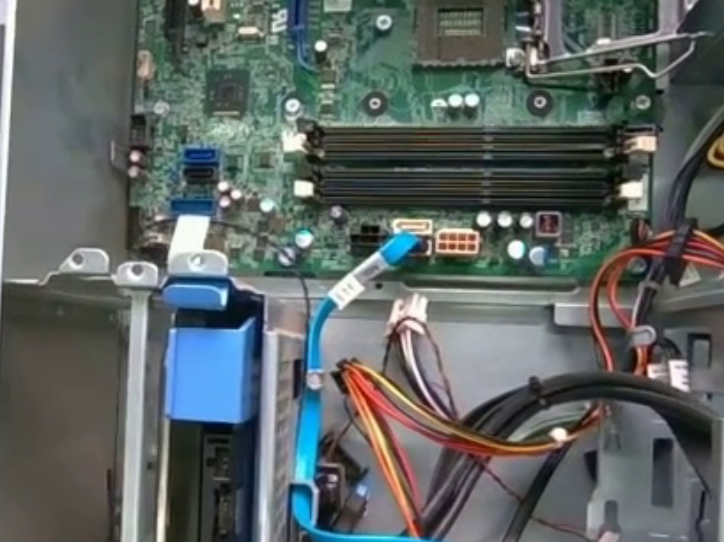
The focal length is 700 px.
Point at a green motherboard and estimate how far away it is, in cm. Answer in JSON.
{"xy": [331, 100], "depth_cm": 33.7}
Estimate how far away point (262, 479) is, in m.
0.205
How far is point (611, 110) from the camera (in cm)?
31.6
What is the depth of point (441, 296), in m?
0.335
